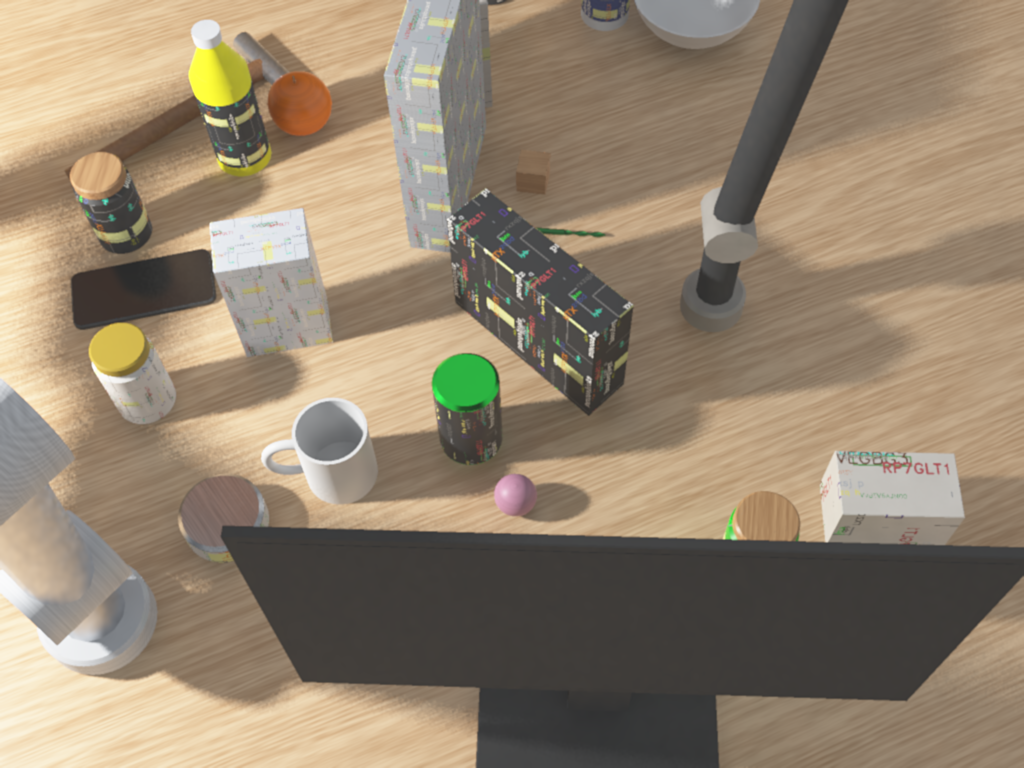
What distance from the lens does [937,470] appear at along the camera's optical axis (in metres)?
1.18

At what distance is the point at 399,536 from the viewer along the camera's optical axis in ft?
2.56

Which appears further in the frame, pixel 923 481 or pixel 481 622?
pixel 923 481

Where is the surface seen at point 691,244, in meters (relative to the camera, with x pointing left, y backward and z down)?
(-0.206, -1.411, -0.160)

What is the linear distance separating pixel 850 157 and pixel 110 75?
926mm

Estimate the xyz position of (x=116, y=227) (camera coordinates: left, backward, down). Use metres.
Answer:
(0.441, -1.370, -0.174)

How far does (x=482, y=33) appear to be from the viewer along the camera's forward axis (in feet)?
4.64

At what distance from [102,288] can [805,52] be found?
2.669 ft

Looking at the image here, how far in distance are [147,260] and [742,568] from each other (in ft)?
2.85

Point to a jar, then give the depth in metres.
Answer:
[132, 373], 1.225 metres

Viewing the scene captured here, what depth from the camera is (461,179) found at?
1.38 meters

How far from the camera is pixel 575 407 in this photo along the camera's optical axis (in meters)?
1.31

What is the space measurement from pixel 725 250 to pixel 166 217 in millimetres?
659

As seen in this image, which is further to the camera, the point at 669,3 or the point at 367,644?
the point at 669,3

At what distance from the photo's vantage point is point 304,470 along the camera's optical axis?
1.22 metres

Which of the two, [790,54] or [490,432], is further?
[490,432]

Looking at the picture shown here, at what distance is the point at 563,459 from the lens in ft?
4.19

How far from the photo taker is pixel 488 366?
1.19 m

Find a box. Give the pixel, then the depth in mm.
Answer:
(539, 301), 1206 mm
